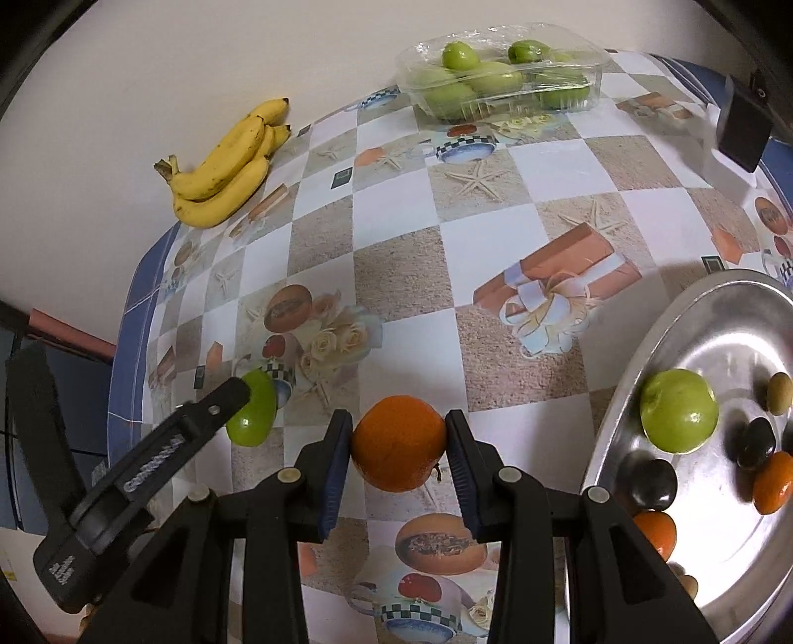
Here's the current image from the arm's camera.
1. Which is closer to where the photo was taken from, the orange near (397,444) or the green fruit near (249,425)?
the orange
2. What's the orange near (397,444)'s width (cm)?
about 3.3 cm
